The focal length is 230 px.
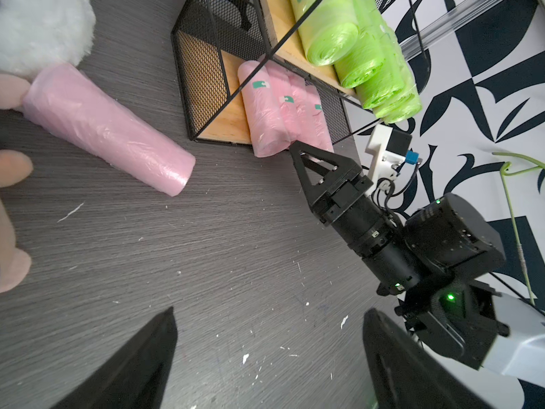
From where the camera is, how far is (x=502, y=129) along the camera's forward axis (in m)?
0.550

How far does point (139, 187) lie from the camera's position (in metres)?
0.243

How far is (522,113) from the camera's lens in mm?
527

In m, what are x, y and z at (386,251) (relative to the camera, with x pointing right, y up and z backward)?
(0.127, -0.049, -0.263)

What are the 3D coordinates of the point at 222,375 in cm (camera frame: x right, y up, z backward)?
(-5.7, -18.2, -26.5)

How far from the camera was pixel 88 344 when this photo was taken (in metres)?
0.189

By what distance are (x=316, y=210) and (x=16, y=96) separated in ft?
0.921

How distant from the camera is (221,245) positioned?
29.9cm

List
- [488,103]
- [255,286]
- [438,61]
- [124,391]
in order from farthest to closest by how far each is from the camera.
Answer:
[438,61], [488,103], [255,286], [124,391]

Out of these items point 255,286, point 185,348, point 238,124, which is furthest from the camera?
point 238,124

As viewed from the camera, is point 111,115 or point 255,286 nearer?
point 111,115

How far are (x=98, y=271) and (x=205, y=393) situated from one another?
163 mm

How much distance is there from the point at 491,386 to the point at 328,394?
0.516 metres

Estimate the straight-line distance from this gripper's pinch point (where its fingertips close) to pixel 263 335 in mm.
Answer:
249

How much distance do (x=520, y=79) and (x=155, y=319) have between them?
81.0 cm

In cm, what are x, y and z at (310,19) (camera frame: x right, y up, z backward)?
(3.5, 16.0, -20.7)

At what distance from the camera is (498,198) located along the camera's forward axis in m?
0.558

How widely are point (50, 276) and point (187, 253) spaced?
116 millimetres

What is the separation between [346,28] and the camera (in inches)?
7.95

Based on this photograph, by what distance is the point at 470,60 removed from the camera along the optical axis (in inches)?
22.93

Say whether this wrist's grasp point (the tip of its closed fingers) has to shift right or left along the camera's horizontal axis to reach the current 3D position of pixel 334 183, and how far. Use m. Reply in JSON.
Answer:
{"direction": "right", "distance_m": 0.074}

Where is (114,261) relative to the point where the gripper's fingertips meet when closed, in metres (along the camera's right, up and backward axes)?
(-0.147, -0.003, -0.116)

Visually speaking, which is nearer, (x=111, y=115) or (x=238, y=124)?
(x=111, y=115)

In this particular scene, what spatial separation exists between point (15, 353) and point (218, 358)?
0.570ft

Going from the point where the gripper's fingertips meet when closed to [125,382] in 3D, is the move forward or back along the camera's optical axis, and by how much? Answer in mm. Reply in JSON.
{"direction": "back", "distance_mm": 35}

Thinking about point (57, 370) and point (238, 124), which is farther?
point (238, 124)

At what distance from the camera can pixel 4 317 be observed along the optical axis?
0.160m
